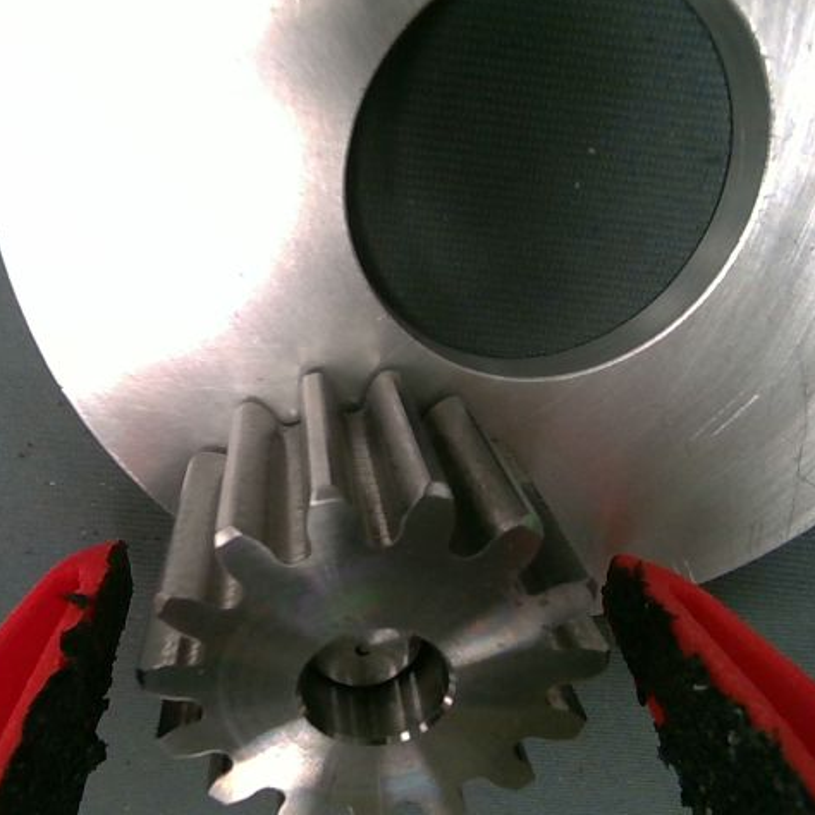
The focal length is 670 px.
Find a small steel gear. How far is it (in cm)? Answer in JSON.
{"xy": [368, 630], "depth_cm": 7.0}
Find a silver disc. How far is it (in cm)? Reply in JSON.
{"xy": [165, 131], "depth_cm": 7.8}
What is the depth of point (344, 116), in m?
0.078
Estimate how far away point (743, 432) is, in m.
0.095
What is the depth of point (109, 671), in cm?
8.7
